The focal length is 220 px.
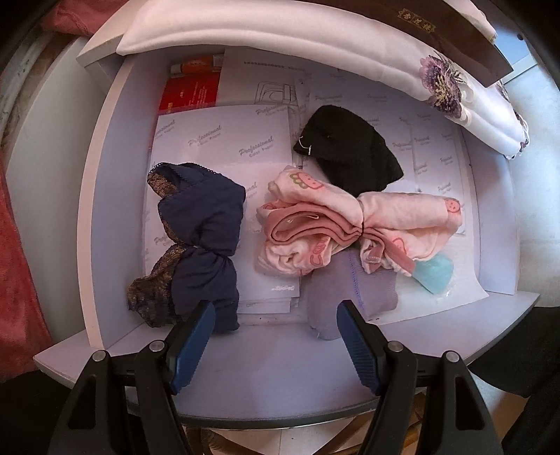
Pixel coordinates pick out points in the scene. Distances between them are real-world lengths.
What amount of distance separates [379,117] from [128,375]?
291 mm

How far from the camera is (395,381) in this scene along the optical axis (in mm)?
52

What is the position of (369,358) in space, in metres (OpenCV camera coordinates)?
(0.037, 0.046, 0.069)

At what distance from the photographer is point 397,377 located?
53 mm

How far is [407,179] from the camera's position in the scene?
0.195m

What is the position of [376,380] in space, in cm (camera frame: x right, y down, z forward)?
(3.7, 5.1, 6.0)

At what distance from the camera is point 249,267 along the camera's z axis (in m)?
0.181

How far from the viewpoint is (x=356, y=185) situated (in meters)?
0.178

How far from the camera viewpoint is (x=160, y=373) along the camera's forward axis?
0.058 metres

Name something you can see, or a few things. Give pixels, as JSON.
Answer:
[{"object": "red booklet", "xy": [189, 95]}, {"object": "orange tube", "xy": [196, 65]}]

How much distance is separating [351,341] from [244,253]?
116 millimetres

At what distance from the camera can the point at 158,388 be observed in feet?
0.162

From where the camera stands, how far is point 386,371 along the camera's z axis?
6.1cm

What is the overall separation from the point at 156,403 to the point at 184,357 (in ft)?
0.090
